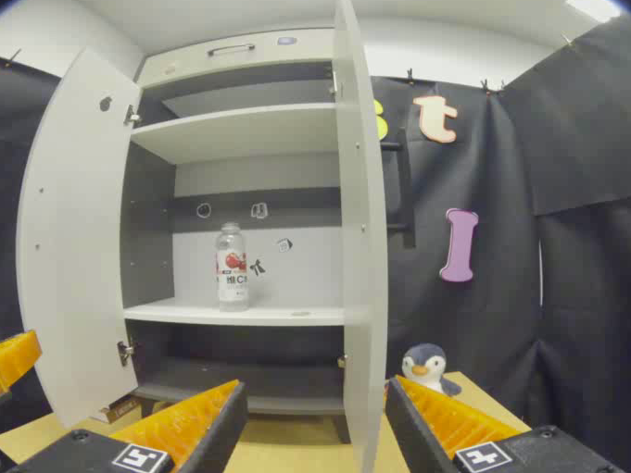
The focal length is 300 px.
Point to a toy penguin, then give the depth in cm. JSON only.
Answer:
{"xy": [427, 368], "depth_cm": 60.7}

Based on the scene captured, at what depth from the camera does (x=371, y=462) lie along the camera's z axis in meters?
0.24

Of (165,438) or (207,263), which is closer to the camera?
(165,438)

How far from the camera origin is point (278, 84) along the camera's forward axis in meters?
0.64

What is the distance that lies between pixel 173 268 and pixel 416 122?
1046 millimetres

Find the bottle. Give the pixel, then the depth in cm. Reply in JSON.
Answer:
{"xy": [233, 268], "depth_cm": 57.3}

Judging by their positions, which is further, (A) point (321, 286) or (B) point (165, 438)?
(A) point (321, 286)

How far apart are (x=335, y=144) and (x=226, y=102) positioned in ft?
1.07

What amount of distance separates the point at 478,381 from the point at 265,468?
94.0 cm

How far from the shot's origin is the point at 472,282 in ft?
3.16

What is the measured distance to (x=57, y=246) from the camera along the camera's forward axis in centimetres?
34.0

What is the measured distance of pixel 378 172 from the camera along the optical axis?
26.5cm

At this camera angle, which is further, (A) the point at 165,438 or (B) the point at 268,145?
(B) the point at 268,145

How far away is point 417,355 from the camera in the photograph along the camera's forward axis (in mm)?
627

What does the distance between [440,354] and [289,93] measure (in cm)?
83.7

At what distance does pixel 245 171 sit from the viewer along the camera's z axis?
0.81 m

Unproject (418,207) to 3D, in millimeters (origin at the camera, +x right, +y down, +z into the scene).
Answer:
(361, -120, 999)

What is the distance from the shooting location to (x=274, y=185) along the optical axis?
80.2 centimetres

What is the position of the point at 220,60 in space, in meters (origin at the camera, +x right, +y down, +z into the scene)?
(-0.209, -0.463, 0.539)
